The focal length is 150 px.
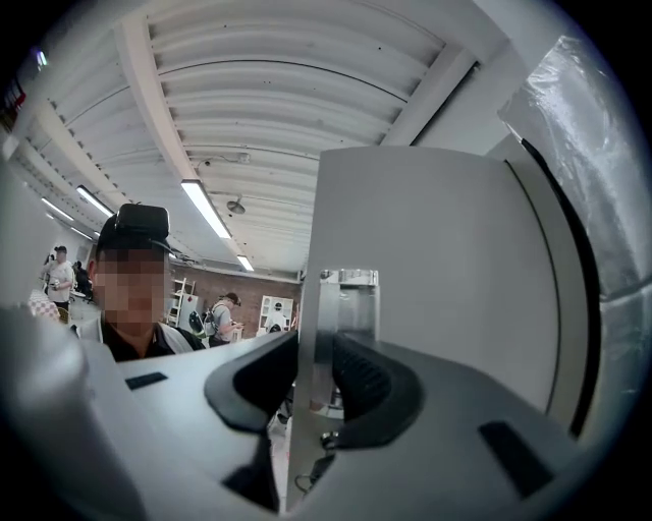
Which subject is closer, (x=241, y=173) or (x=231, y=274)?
(x=241, y=173)

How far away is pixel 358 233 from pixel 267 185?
1.798 meters

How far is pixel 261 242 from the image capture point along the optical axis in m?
3.094

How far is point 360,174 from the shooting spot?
0.427 ft

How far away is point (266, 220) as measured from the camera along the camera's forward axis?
2288 millimetres

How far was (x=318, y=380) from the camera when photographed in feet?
0.316

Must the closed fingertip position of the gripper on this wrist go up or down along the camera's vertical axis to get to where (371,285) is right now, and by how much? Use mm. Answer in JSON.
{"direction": "up", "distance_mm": 34}

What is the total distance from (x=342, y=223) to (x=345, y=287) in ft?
0.168

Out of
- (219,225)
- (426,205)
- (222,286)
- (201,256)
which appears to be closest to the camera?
(426,205)

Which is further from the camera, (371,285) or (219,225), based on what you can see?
(219,225)

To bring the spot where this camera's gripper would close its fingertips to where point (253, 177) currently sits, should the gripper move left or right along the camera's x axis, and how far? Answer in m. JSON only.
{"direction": "left", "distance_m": 0.720}

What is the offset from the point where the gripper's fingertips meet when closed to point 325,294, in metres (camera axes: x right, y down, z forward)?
(0.010, -0.027, 0.003)

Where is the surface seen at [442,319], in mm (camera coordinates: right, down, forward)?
(93, 46, 95)

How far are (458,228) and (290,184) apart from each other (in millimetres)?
1721

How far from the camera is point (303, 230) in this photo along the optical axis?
2.541m

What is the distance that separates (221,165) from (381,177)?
1805 millimetres

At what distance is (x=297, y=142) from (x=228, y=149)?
658mm

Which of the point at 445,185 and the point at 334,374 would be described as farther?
the point at 445,185

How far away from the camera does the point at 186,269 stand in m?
4.055

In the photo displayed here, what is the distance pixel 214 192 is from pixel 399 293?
2190 mm

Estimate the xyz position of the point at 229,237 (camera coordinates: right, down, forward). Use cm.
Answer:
(-131.9, -30.5, 203.3)

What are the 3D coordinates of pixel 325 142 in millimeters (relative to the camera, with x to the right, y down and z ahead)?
(40, -958, 1095)

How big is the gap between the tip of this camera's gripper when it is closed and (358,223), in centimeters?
9.1

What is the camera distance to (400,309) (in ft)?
0.331

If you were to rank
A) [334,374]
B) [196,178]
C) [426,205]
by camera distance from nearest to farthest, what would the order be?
[334,374] < [426,205] < [196,178]

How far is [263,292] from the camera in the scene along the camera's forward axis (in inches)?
179.12

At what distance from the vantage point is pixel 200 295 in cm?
394.4
